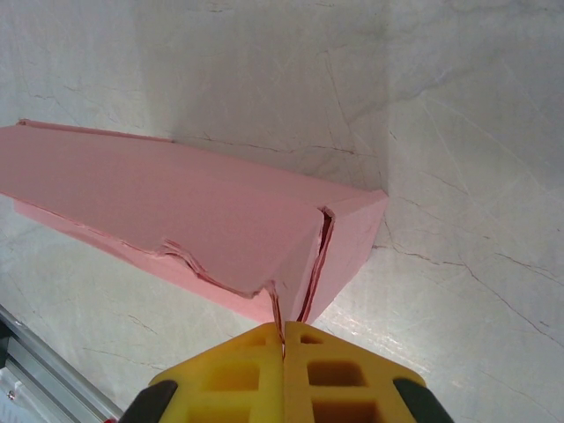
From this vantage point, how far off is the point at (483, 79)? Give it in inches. Approx. 6.4 in
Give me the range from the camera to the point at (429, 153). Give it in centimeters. Approx. 17.7 cm
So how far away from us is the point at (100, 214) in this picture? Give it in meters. Approx. 0.099 m
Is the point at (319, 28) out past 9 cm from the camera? Yes
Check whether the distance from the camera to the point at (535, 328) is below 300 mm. Yes
